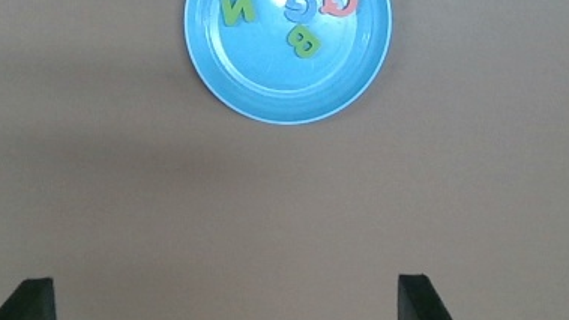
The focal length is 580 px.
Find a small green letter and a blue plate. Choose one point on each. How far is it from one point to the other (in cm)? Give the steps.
Small green letter: at (242, 5), depth ~ 57.2 cm
Blue plate: at (289, 5), depth ~ 57.1 cm
Gap across the image ~ 4.6 cm
Depth gap = 57.2 - 57.1 = 0.1 cm
Total distance = sqrt(gap across the image**2 + depth gap**2) = sqrt(4.6**2 + 0.1**2) = 4.6 cm
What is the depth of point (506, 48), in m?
0.577
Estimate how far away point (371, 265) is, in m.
0.601
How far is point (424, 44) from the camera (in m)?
0.578
